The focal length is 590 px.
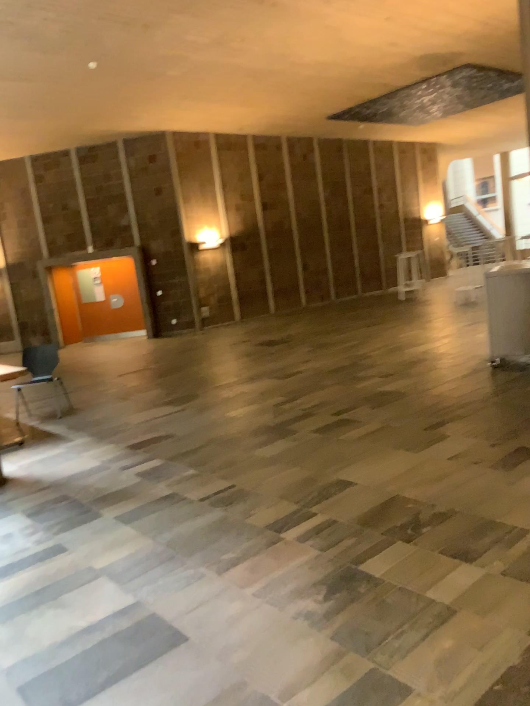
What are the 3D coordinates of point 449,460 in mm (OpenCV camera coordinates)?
(1196, 714, 3807)

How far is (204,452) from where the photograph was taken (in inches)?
182

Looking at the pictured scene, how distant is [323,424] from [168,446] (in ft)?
4.26

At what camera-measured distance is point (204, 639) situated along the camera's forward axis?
2.30 meters

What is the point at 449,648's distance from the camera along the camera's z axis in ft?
6.82

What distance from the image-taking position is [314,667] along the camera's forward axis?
6.77 ft

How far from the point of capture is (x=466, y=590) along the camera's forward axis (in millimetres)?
2389

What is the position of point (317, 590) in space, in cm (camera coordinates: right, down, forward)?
(22, 104, 253)

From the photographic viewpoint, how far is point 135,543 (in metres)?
3.22

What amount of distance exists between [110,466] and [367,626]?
2774 mm

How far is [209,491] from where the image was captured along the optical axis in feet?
12.6

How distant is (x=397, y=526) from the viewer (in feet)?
9.88

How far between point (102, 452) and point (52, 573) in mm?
1898

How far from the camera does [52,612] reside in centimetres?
265

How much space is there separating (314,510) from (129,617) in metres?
1.21

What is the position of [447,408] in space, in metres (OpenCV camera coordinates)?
(1.51, 0.48, 4.89)

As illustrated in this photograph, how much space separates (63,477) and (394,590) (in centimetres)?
282
